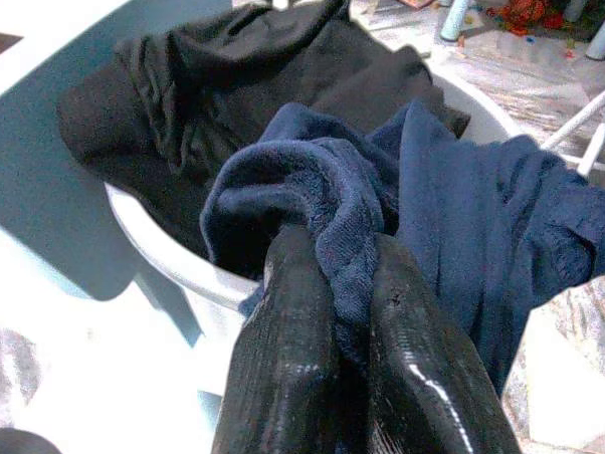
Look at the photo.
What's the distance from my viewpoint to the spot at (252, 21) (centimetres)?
32.9 centimetres
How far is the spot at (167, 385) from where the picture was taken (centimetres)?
72.0 centimetres
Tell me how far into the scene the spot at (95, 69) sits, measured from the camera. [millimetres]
274 millimetres
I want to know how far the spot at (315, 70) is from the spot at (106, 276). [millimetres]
217 millimetres
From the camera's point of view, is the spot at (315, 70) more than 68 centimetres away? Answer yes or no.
no
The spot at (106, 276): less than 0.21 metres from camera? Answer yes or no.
no
